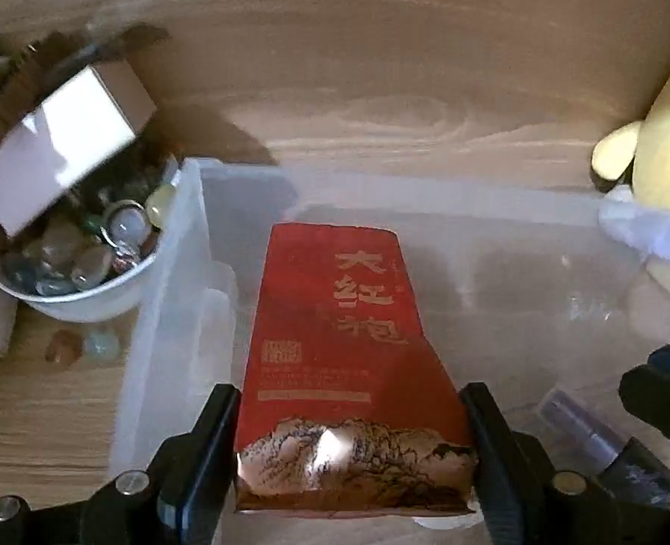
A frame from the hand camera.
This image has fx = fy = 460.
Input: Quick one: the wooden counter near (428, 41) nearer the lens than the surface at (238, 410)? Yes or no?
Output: No
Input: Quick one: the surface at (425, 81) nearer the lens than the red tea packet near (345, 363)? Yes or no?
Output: No
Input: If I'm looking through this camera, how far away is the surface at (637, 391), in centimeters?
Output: 12.8 centimeters
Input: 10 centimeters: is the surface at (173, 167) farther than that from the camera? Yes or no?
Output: Yes
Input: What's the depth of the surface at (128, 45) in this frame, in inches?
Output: 7.5 inches
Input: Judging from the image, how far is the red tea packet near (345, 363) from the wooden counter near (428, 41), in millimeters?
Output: 191 millimeters
